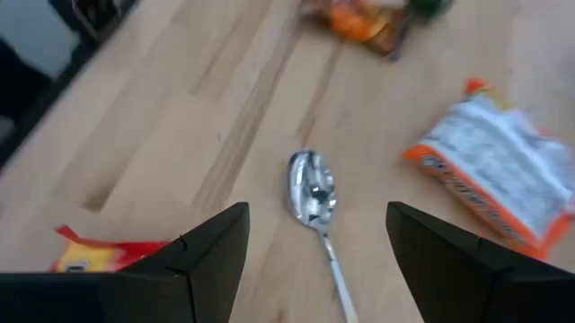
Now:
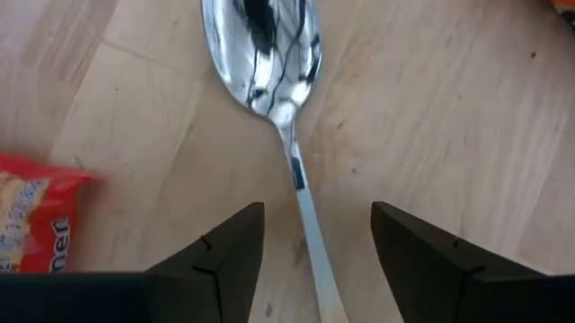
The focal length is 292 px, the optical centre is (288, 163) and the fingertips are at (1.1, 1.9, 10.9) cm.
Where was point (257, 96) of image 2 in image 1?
[312, 218]
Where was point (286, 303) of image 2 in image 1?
out of view
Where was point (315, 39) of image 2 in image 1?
[331, 189]
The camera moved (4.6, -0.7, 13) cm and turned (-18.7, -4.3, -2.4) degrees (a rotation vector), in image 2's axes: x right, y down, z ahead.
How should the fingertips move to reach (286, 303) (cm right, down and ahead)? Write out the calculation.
In image 1: out of view, so can't triangulate
Estimated depth ≈ 11.1 cm
Right of the camera = (x - centre x) * depth / focal length = (286 - 288) * 11.1 / 292 = -0.1 cm
Down from the camera = (y - centre y) * depth / focal length = (303 - 163) * 11.1 / 292 = 5.3 cm
Offset = (right, down, depth) - fingertips = (-0.1, 5.3, 11.1) - (1.1, 1.9, 10.9) = (-1.2, 3.4, 0.2) cm
Between the fingers? no
